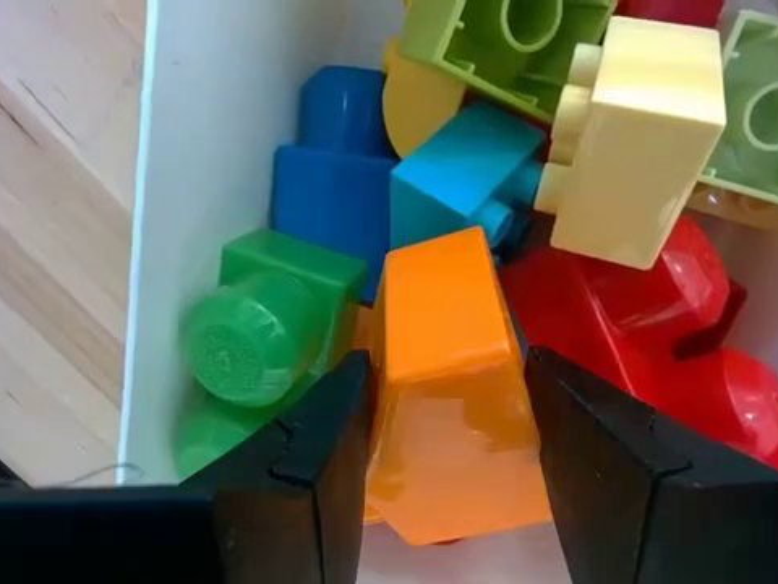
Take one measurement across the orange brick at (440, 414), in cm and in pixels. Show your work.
Actual size ≈ 6.6 cm
Edge pixels: (413, 245), (461, 537)
Size in pixels = sqrt((461 - 413)^2 + (537 - 245)^2) = 296 px
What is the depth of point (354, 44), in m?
0.155
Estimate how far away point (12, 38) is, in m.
0.170
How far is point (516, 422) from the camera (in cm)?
9.4
